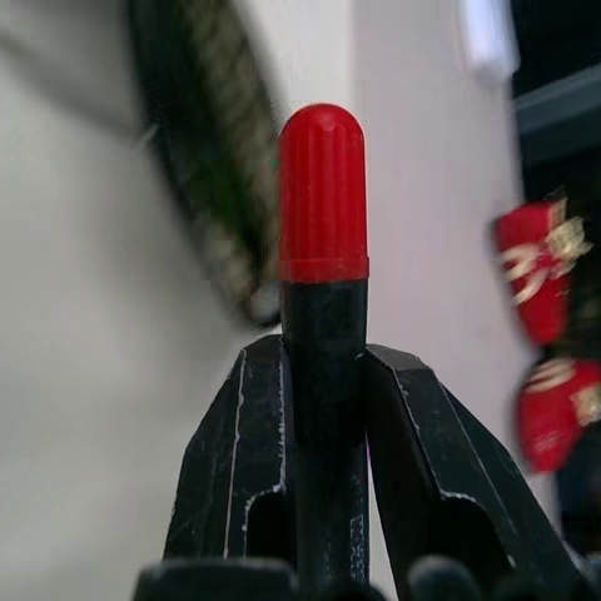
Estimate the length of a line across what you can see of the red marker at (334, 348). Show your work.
Physical size ≈ 1.5 cm
Opposite edges: (286, 348), (364, 348)
Apparent size = 364 - 286 = 78 px
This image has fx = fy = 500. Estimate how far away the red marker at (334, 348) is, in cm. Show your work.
Distance from the camera = focal length × physical size / apparent size = 500 × 1.5 / 78 = 9.6 cm
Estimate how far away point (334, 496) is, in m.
0.093
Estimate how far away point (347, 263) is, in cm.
9.0
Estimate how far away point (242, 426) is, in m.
0.069
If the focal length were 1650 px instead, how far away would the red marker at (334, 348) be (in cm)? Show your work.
Distance from the camera = focal length × physical size / apparent size = 1650 × 1.5 / 78 = 31.7 cm
